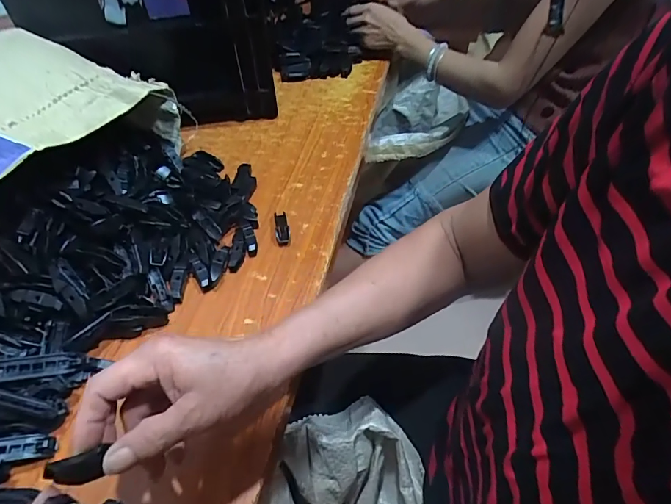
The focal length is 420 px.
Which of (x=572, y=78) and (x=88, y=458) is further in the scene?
(x=572, y=78)

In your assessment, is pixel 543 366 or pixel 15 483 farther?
pixel 15 483

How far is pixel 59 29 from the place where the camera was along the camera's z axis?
53.6 cm

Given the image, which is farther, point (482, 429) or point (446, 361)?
point (446, 361)

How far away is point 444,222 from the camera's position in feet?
1.291

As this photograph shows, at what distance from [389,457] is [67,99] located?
532 mm

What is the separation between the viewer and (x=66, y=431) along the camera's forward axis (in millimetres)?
372

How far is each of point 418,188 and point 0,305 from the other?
2.249ft

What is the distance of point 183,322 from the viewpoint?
17.19 inches

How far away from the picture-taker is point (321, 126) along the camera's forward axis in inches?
25.72

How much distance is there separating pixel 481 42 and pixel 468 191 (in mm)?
552

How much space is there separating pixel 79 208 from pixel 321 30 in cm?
56.4

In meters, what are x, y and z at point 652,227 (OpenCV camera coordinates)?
(0.162, -0.013, 0.214)

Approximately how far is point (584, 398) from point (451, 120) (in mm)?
665

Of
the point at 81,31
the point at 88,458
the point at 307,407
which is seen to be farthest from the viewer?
the point at 81,31

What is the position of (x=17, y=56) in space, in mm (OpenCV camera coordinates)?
(-354, -218, 468)

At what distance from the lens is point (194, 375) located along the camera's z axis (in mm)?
271

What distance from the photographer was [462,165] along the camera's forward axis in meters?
0.800

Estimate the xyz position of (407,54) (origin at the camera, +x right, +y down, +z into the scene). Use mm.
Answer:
(138, -381, 808)

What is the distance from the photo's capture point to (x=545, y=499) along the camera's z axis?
0.238 m

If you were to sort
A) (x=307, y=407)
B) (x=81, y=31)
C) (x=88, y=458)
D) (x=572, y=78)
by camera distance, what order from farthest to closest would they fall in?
(x=572, y=78) > (x=81, y=31) > (x=307, y=407) > (x=88, y=458)

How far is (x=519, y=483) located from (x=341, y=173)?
42.2 cm

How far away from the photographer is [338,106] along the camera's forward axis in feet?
2.252
